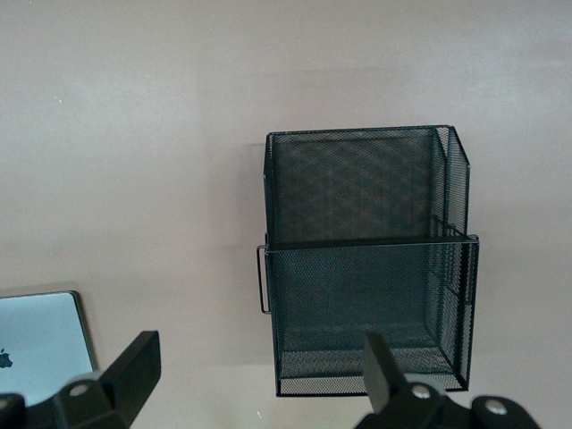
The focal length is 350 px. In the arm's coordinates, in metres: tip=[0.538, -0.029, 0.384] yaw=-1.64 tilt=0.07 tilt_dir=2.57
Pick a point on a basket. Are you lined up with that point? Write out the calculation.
Basket: pixel (399, 188)
Going straight down, the gripper lands at: (287, 210)
Error right in the image ≈ 0.174 m
Error up in the image ≈ 0.033 m
Image right, in the arm's axes = (cos(yaw), sin(yaw)) = (cos(-1.64), sin(-1.64)) = (-0.069, -0.998)
Image up, in the arm's axes = (-sin(yaw), cos(yaw)) = (0.998, -0.069)
Move = error right * image right + error up * image up = 0.174 * (-0.069, -0.998) + 0.033 * (0.998, -0.069) = (0.021, -0.176) m
New position = tip + move = (0.538, -0.029) + (0.021, -0.176) = (0.559, -0.205) m
Length of the move = sqrt(0.021^2 + (-0.176)^2) = 0.177 m
Lined up (within 0.02 m)? 0.177 >= 0.02, so no
